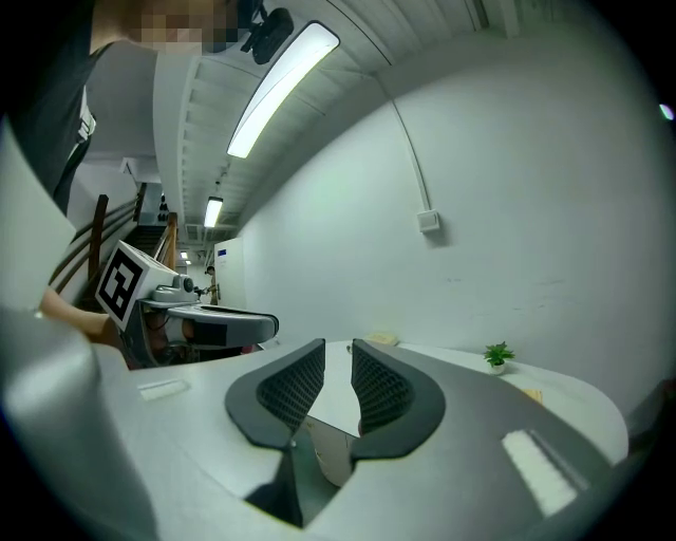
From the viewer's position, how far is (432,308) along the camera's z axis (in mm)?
658

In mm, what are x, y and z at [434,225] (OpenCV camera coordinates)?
(408, -172, 604)

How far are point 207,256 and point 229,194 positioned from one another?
2.72 metres

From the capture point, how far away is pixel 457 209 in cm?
56.5

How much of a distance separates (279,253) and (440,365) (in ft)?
5.68

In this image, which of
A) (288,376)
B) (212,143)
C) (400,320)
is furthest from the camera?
(212,143)

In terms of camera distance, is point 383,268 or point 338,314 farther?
point 338,314

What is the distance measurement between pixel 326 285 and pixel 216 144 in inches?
75.01

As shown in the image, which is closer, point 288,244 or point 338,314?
point 338,314

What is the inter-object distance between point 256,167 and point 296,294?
5.638ft

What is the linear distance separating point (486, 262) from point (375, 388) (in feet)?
2.34

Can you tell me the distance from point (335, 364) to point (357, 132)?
4.508 feet

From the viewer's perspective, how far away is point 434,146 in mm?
590

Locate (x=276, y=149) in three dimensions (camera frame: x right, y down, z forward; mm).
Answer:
(-712, -1341, 1523)

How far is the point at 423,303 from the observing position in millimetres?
688

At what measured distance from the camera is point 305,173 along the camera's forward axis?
4.231 feet

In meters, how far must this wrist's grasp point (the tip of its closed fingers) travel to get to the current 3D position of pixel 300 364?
0.03

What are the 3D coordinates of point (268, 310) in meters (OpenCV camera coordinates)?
(-0.901, 0.572, 1.934)

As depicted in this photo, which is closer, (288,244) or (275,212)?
(288,244)

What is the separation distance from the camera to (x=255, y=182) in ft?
6.71

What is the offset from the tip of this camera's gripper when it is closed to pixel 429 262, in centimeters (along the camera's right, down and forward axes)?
(42.1, -6.9, 55.9)

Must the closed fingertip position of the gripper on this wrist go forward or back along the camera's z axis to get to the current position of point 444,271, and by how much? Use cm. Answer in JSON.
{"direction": "forward", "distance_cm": 51.4}

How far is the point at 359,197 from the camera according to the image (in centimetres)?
91.3

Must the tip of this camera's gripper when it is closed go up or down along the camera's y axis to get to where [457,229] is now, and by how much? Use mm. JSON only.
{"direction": "up", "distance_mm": 207}

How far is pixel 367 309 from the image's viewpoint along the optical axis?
911 mm

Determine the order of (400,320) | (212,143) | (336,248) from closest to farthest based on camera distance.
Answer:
(400,320), (336,248), (212,143)

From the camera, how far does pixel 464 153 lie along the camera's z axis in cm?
50.7
